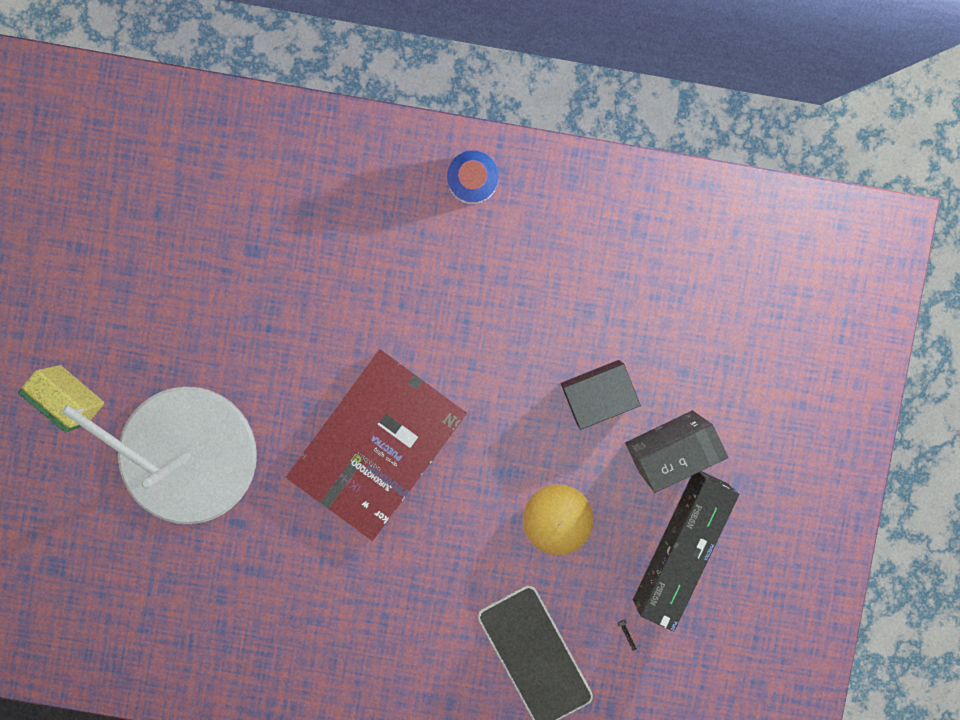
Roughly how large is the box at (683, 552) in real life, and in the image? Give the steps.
Actual size ~ 16.9 cm
Edge pixels: (651, 620), (718, 479)
Size in the image = sqrt((718 - 651)**2 + (620 - 479)**2) = 156 px
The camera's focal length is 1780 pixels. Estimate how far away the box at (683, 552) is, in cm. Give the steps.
Distance from the camera = focal length * actual size / size in the image = 1780 * 16.9 / 156 = 192.8 cm
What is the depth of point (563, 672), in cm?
201.6
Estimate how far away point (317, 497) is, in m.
1.984
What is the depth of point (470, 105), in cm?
290.1
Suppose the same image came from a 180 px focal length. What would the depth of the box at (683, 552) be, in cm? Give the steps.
Distance from the camera = focal length * actual size / size in the image = 180 * 16.9 / 156 = 19.5 cm
